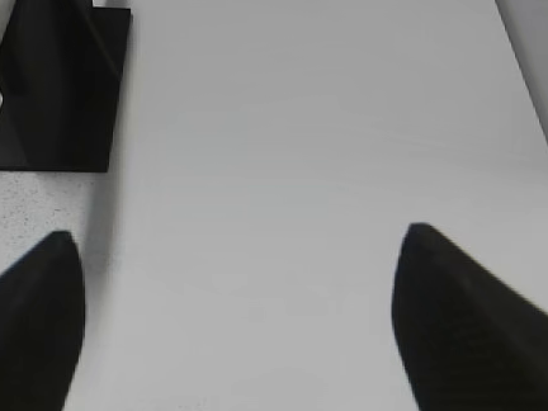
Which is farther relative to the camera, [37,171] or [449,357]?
[37,171]

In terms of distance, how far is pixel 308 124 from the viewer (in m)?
0.438

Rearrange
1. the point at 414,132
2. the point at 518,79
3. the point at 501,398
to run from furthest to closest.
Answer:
the point at 518,79
the point at 414,132
the point at 501,398

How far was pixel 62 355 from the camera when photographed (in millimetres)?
107

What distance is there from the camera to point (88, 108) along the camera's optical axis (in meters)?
0.424

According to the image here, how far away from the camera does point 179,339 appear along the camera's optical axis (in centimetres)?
35.2

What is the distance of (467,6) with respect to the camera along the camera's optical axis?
51.6 centimetres

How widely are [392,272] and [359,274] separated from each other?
20mm

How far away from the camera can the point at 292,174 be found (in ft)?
1.362

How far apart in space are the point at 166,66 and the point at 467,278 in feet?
1.286

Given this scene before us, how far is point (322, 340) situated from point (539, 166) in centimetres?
20.0

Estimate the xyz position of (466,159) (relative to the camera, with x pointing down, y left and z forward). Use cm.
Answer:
(-3.2, -13.2, 43.3)

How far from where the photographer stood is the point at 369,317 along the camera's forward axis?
369 millimetres

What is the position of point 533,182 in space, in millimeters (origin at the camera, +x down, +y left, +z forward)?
(-16, -174, 429)

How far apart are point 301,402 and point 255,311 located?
55mm

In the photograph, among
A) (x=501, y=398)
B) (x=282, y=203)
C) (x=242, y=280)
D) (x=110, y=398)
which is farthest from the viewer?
(x=282, y=203)

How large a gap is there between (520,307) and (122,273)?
1.001 ft

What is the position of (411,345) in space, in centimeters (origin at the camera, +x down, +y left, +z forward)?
(2.5, -2.5, 11.6)

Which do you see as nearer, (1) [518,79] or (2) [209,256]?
(2) [209,256]

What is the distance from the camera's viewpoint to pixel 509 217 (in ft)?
1.352

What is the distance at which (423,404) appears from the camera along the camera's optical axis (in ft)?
0.372

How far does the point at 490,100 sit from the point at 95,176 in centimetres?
28.9

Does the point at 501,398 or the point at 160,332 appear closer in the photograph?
the point at 501,398
